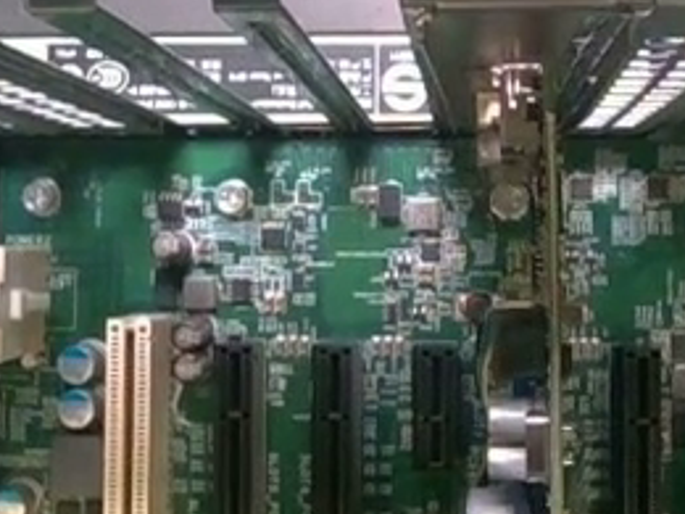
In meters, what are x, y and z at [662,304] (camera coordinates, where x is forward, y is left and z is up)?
(0.212, -0.067, -0.010)

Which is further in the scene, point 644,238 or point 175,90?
point 644,238

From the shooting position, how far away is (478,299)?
8.48 inches

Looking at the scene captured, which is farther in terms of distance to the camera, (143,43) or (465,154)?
(465,154)

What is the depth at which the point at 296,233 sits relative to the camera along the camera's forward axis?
0.22 meters

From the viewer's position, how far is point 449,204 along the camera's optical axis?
217 millimetres

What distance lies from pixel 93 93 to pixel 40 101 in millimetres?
12

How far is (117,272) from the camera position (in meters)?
0.23

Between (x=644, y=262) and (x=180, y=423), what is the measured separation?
103 millimetres

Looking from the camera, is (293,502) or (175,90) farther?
(293,502)

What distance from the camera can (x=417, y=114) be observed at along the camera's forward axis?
0.21 meters

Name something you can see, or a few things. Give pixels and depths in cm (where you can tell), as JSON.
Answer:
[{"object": "green motherboard", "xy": [322, 249], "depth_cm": 22.1}, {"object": "gpu", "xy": [525, 354]}]

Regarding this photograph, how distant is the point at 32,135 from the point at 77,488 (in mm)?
75

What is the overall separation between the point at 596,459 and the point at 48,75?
5.15 inches

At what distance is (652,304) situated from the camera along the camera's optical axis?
8.35 inches

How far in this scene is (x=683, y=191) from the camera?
0.21 meters

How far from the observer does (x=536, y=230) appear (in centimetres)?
21.4

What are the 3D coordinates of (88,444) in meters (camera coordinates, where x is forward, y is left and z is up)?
(0.221, 0.052, -0.039)
